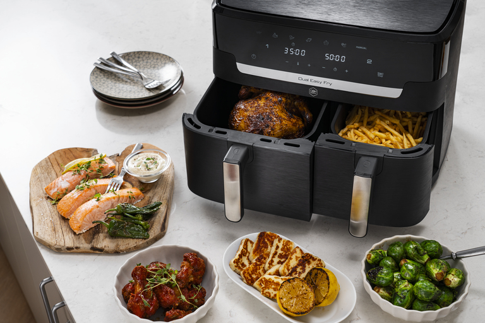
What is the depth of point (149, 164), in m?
1.220
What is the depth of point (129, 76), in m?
1.460
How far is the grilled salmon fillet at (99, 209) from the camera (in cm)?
116.5
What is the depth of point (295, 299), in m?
0.987
